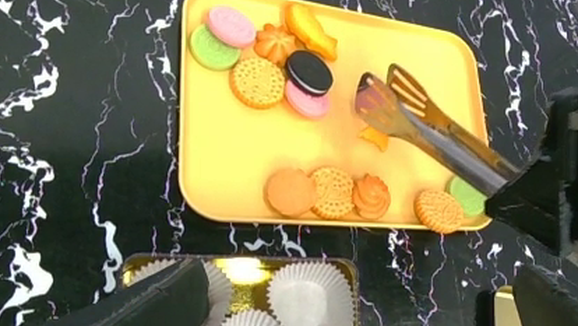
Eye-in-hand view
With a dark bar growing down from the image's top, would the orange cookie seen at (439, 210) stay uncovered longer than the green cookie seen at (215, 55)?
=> Yes.
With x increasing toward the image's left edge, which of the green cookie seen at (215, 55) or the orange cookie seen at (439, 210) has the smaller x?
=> The orange cookie.
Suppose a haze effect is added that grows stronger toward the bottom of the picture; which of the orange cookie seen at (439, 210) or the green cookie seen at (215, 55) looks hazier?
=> The orange cookie.
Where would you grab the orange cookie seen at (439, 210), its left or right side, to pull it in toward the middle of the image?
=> Left.
